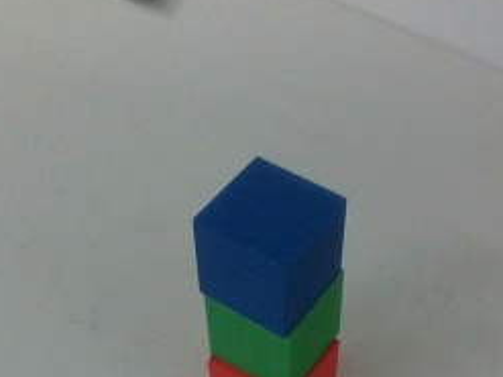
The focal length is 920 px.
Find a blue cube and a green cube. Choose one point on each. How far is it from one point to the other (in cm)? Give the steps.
Blue cube: at (267, 229), depth ≈ 39.2 cm
Green cube: at (277, 359), depth ≈ 43.6 cm
Offset across the image ≈ 5.8 cm
Depth offset = 43.6 - 39.2 = 4.4 cm
Distance = sqrt(offset across the image^2 + depth offset^2) = sqrt(5.8^2 + 4.4^2) = 7.3 cm
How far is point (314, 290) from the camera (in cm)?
41.5
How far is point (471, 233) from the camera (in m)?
0.588
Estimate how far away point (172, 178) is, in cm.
61.9
